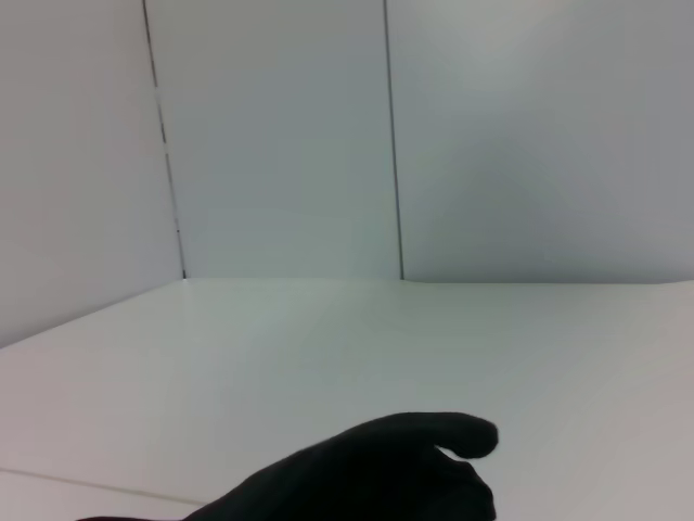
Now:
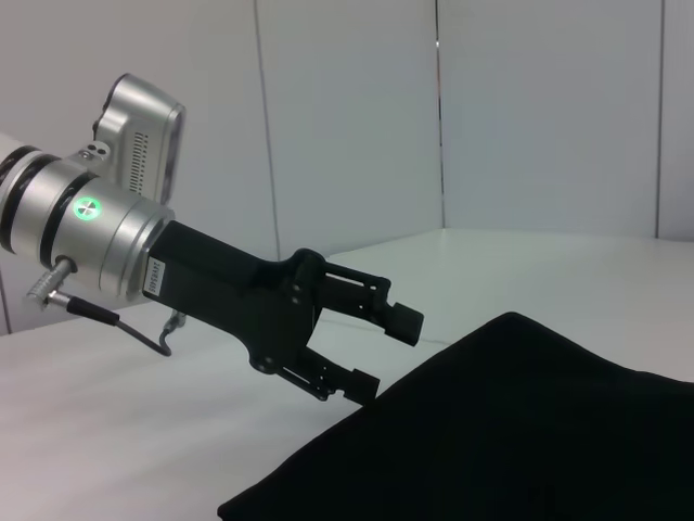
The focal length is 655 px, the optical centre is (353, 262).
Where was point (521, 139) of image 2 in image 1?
[260, 181]
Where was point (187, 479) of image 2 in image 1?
out of view
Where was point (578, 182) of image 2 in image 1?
[324, 227]
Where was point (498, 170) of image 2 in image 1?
[239, 216]
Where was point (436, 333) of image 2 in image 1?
[139, 487]
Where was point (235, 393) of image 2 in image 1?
out of view
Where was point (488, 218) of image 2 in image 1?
[234, 269]
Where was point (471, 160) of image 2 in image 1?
[208, 204]
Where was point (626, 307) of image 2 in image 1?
[376, 399]
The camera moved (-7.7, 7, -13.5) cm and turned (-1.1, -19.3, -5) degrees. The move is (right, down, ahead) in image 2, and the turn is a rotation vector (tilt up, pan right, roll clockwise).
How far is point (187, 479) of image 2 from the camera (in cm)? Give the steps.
Same point in image 1: out of view, so can't triangulate
Estimated depth ≈ 36.9 cm
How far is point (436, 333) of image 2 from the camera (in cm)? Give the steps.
Same point in image 1: (139, 487)
Lens distortion: small
Without the rotation = (139, 487) rotated by (1.1, 19.3, 5) degrees = (350, 452)
Parallax in y = 452 - 333 = 119 px
Pixels from centre = 452 - 262 = 190 px
Depth = (focal length · move down - pixels from centre · move ahead) / parallax = (655 · 7 - 190 · (-13.5)) / 119 = (4585 - (-2565)) / 119 = 7150 / 119 = 60.1 cm
